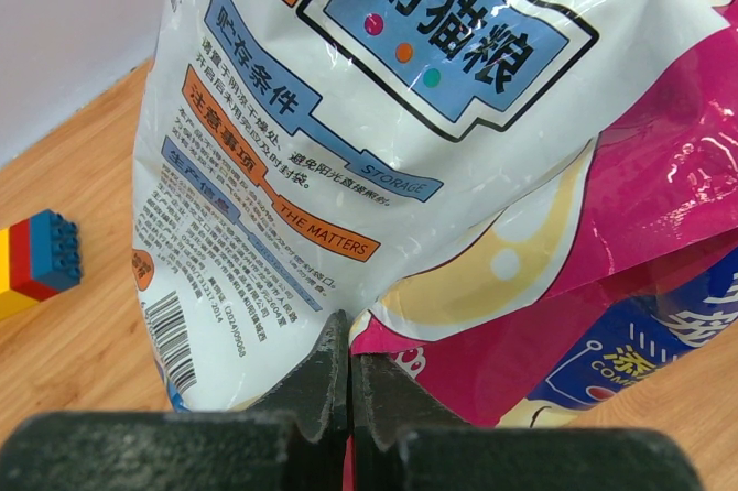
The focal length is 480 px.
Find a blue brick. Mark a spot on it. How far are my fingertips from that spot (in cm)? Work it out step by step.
Where the fingertips would meet: pixel (351, 324), depth ≈ 14.9 cm
Blue brick: pixel (53, 253), depth ≈ 38.6 cm
Ahead = object depth − fingertip depth = 38.6 − 14.9 = 23.7 cm
Right of the fingertips ≈ -24.5 cm
Down from the fingertips ≈ -3.0 cm
Total distance = √(ahead² + right² + down²) = √(23.7² + (-24.5)² + (-3.0)²) = 34.2 cm
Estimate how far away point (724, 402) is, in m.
0.26
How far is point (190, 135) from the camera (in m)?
0.13
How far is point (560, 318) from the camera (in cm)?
14.4
